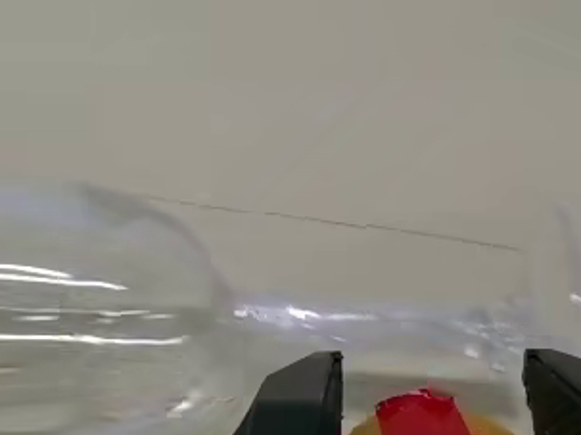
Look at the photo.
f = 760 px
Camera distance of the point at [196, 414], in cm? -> Roughly 21.0 cm from the viewpoint.
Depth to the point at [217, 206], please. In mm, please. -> Close to 294 mm.
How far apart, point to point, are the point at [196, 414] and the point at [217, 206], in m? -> Close to 0.103 m.
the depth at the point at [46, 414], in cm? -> Depth: 21.7 cm.
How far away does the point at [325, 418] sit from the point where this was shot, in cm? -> 7.7 cm, roughly.
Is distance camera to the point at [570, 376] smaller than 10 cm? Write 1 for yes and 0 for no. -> 1
